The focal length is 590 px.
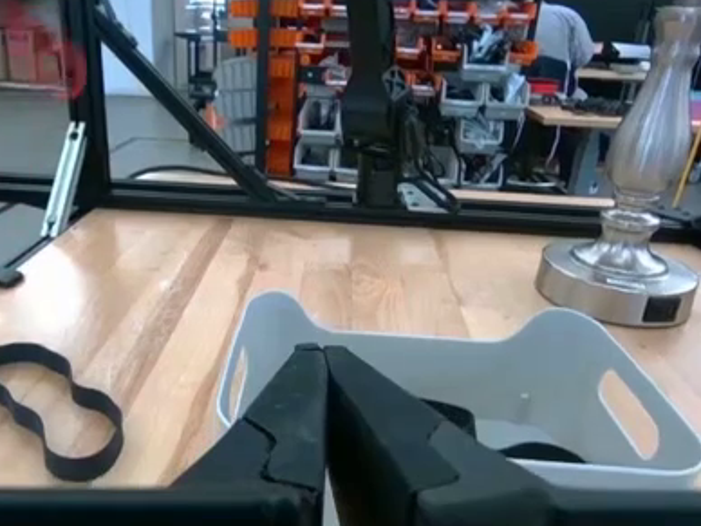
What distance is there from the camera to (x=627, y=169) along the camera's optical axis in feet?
1.608

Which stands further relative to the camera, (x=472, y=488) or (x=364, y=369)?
(x=364, y=369)

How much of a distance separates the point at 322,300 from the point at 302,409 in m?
0.410

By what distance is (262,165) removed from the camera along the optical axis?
2.236 meters

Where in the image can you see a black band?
[51,409]

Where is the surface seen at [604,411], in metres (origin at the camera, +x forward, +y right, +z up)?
(0.305, 0.122, -0.072)

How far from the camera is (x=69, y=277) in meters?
0.481

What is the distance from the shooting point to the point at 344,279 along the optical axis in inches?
20.93

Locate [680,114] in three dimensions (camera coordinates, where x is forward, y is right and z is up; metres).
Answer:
(0.474, 0.241, 0.110)

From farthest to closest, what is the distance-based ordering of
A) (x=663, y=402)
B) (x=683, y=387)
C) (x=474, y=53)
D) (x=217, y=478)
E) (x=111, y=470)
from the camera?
(x=474, y=53) > (x=683, y=387) > (x=111, y=470) > (x=663, y=402) > (x=217, y=478)

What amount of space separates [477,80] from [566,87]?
1.176 ft

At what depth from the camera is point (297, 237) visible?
0.611 meters

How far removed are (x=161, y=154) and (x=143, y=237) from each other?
8.447ft

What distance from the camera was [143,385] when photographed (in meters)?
0.357

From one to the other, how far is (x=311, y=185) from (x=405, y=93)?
0.153 meters

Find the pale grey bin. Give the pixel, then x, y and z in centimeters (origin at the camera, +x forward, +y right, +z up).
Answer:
(550, 375), at (33.9, 10.7, -6.1)

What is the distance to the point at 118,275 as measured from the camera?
0.494 meters

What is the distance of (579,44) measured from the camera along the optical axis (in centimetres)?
204.3
